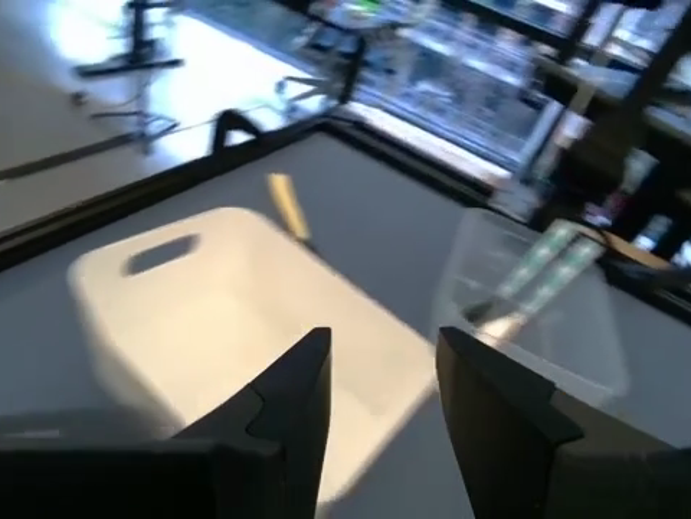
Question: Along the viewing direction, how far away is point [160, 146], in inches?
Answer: Around 85.2 in.

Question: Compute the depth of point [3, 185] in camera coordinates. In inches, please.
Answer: Around 64.0 in.

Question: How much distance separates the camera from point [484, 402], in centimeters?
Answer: Around 7.9 cm.

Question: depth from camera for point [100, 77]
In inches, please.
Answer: Around 99.0 in.

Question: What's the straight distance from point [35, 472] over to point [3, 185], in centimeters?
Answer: Around 200.5 cm.

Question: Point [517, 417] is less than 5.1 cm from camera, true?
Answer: No.

